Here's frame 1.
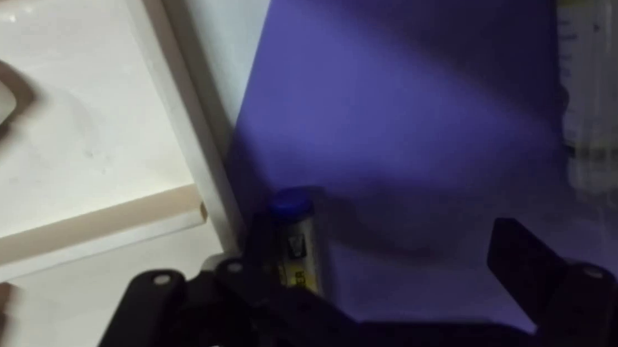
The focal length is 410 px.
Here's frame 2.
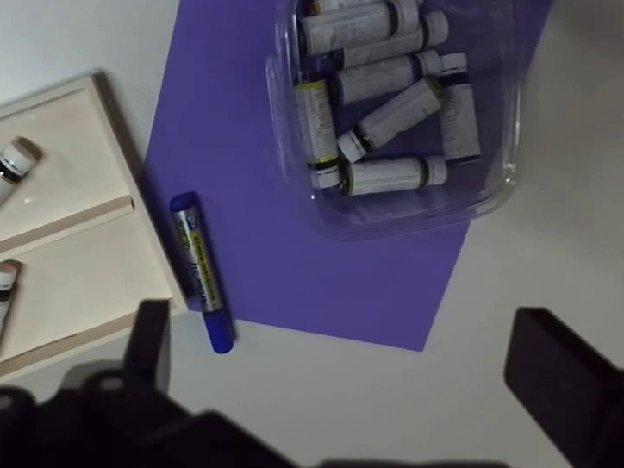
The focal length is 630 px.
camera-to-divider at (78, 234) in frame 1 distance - 0.151 m
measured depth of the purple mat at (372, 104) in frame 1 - 0.160 m
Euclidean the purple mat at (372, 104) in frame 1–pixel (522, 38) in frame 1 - 0.061 m
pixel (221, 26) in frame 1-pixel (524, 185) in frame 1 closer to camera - pixel (221, 26) in frame 1
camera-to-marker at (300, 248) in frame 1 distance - 0.160 m
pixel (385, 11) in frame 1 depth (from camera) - 0.149 m
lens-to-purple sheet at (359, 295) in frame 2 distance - 0.518 m
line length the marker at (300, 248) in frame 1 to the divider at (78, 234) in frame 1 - 0.083 m
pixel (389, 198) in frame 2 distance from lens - 0.487 m
